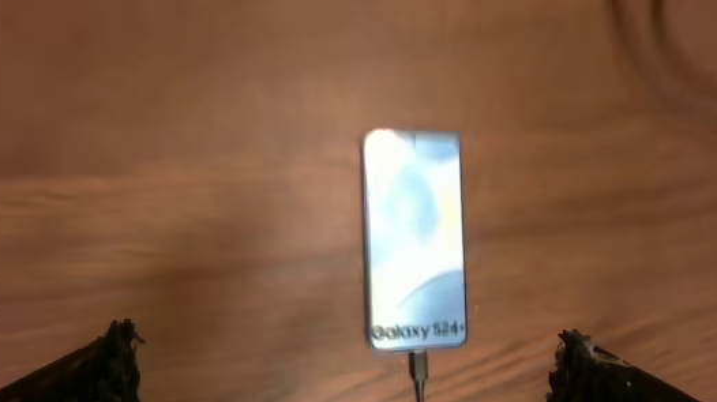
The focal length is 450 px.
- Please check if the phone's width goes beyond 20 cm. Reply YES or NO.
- NO
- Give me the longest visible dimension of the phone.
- Around 16.2 cm, longest side.
